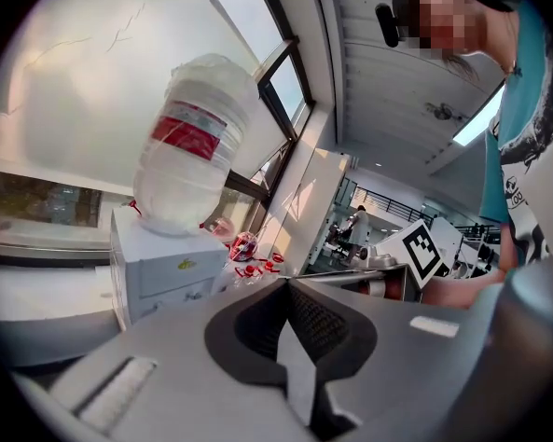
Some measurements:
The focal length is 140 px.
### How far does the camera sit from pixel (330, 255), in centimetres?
364.9 centimetres.

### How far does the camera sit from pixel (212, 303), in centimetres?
7.2 centimetres.

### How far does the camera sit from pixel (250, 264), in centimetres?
130.2 centimetres.

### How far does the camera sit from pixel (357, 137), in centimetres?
221.1 centimetres.

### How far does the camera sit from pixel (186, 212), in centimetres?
30.3 centimetres.

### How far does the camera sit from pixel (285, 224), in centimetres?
162.1 centimetres.

